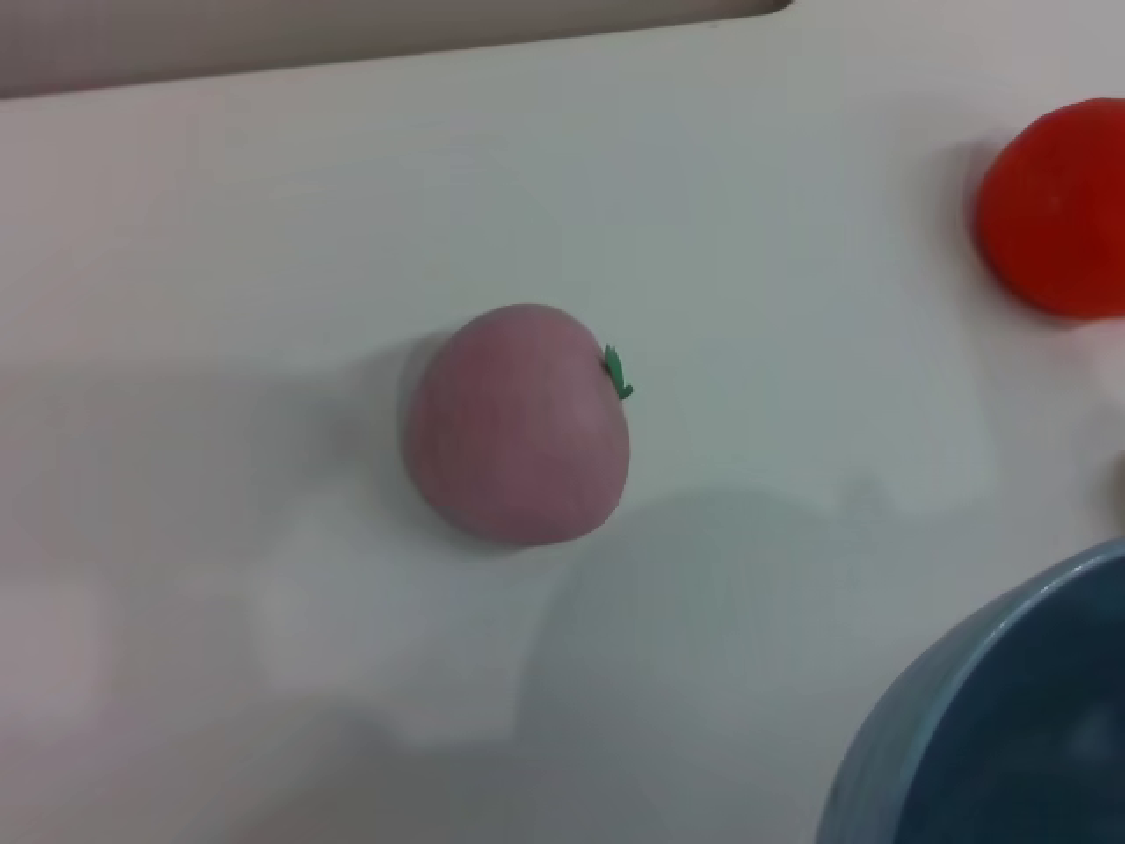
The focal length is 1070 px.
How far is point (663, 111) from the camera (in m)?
0.383
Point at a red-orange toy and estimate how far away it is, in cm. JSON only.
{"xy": [1059, 208], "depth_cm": 38.0}
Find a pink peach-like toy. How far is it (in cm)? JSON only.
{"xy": [517, 422], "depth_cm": 25.5}
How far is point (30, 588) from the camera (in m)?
0.247
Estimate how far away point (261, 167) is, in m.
0.316
